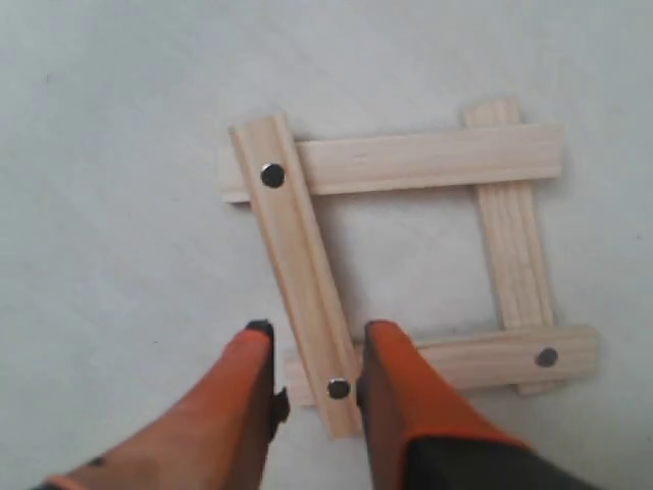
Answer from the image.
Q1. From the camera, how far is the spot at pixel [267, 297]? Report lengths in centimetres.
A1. Depth: 17.2 cm.

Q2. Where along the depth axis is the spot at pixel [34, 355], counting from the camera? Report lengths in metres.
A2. 0.165 m or so.

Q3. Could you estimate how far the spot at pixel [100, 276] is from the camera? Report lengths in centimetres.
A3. About 16.3 cm.

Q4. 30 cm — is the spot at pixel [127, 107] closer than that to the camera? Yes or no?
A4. yes

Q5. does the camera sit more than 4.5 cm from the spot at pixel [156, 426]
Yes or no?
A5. yes

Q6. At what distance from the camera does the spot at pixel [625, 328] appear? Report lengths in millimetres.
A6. That's 194 mm.

